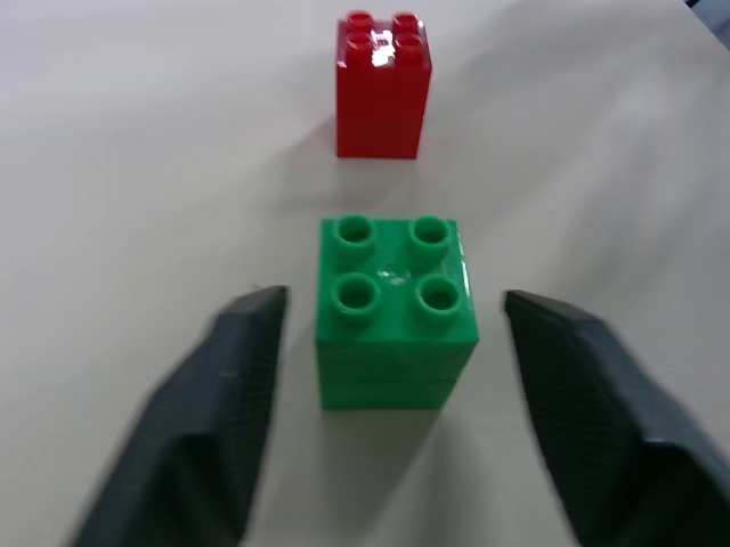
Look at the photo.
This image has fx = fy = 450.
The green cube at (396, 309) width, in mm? I'd say 32 millimetres.
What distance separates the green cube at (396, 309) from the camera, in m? About 0.091 metres.
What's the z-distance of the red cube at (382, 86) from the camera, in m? It's about 0.159 metres away.
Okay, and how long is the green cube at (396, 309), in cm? 4.8 centimetres end to end.
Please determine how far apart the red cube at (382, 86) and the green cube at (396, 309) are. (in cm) About 10.1 centimetres apart.
